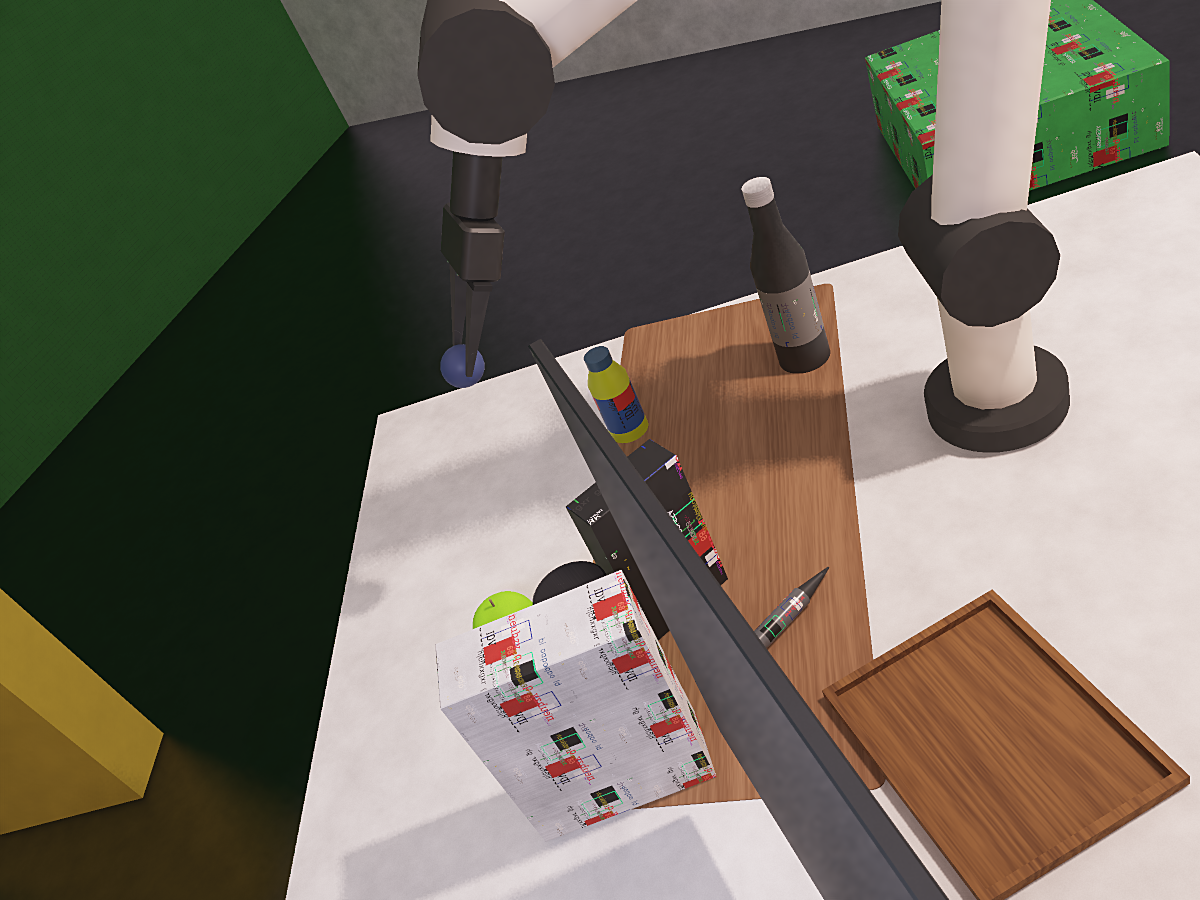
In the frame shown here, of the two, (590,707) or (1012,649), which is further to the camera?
(1012,649)

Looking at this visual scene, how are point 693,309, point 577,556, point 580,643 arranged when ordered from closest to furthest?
point 580,643 < point 577,556 < point 693,309

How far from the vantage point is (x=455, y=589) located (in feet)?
3.701

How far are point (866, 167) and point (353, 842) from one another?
2481mm

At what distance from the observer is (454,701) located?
73.8cm

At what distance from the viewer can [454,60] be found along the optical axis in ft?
2.507

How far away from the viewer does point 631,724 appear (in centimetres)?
79.0

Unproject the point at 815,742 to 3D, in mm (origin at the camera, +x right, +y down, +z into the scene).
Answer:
(67, 91, 323)

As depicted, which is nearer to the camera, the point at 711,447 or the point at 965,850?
the point at 965,850

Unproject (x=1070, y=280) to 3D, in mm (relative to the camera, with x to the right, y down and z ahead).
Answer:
(520, -187, 1143)

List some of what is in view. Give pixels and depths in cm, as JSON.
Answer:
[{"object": "bottle", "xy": [784, 284], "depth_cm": 110.5}, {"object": "box", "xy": [574, 707], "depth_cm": 76.5}]

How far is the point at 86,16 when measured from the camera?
353.0 cm

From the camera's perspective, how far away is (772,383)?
3.905 feet

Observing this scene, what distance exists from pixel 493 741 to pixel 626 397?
1.623 feet

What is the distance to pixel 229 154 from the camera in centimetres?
407.8

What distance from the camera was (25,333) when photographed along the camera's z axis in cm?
331.4

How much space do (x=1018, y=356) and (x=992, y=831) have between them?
1.422 ft

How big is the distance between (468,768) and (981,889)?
0.451m
